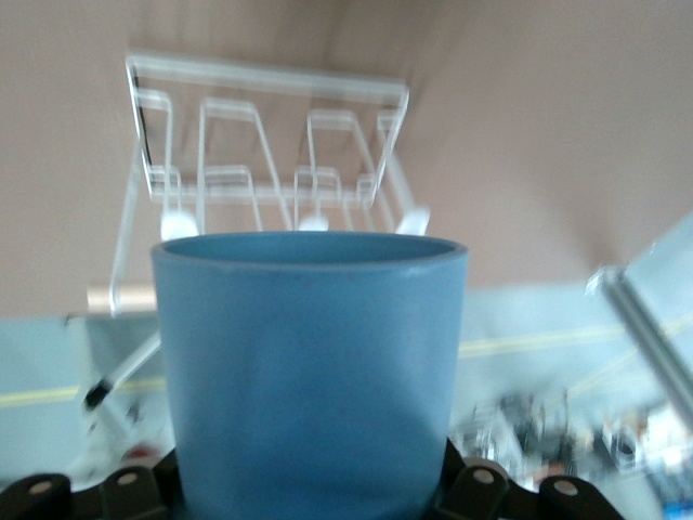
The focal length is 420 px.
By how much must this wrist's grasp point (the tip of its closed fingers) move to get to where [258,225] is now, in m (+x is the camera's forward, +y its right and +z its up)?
(0.305, -0.092, 0.106)

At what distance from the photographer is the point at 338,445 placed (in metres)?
0.092

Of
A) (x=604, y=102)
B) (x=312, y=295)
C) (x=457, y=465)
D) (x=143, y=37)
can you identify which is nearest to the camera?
(x=312, y=295)

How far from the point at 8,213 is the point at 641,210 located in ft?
2.601

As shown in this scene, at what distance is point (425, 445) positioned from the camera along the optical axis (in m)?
0.099

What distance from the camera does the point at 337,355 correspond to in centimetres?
8.5

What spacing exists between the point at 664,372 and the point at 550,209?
0.351m

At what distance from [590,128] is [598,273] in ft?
1.276

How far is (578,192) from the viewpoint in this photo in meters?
0.554

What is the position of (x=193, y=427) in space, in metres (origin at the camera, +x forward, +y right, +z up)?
(0.104, -0.039, -0.041)

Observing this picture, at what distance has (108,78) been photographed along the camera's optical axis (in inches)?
12.31

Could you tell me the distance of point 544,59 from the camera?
14.93 inches

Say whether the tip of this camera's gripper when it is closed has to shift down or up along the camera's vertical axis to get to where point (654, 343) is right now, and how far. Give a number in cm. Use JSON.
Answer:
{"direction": "down", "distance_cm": 6.9}

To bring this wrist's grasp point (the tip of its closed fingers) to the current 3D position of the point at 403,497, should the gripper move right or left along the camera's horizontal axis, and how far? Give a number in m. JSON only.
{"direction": "right", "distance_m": 0.022}

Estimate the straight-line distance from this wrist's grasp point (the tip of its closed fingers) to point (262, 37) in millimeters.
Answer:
282

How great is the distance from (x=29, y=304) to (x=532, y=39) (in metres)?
0.614

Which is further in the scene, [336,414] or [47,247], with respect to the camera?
[47,247]

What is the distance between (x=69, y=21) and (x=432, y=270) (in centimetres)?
32.5

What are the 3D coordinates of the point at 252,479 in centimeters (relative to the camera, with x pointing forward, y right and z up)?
(10.0, -2.3, -5.2)

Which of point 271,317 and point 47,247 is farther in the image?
point 47,247

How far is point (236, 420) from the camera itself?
0.326 feet

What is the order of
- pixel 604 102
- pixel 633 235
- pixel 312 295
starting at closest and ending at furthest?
pixel 312 295 < pixel 604 102 < pixel 633 235

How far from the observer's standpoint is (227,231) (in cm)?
47.1

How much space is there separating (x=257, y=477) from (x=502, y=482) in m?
0.061

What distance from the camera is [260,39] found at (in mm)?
313

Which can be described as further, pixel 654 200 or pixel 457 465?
pixel 654 200

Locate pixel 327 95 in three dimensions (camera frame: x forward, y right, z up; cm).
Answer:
(36.3, -1.9, 14.6)
